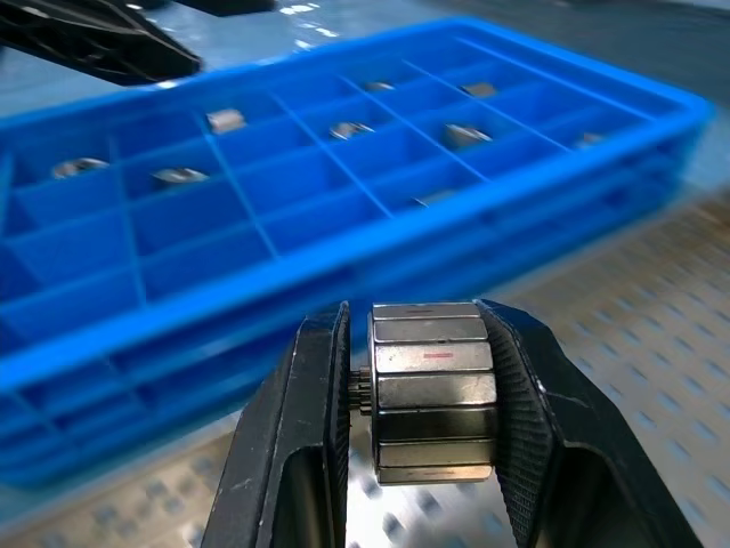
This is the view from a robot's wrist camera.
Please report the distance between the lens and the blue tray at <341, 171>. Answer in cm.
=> 24.2 cm.
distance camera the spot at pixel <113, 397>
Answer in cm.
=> 16.2 cm.
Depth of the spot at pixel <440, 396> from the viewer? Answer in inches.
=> 3.0 in.
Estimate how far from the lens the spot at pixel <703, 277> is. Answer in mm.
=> 213 mm.
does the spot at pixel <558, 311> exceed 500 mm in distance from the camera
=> Nope.
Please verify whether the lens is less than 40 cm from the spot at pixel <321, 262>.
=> Yep.
